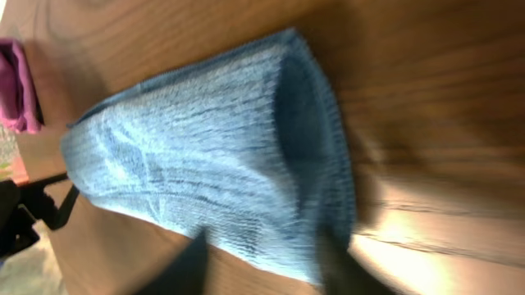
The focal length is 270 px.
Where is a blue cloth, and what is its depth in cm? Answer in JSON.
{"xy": [210, 148], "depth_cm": 13.4}
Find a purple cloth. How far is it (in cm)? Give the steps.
Position in the image: (19, 105)
Edge pixels: (20, 45), (20, 132)
Span in the image = 132 - 45 = 87 px
True span ≈ 15.3 cm
Depth = focal length × true span / span in the image = 270 × 15.3 / 87 = 47.5 cm
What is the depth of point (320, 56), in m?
0.11
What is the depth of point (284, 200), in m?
0.12
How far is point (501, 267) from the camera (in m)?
0.09
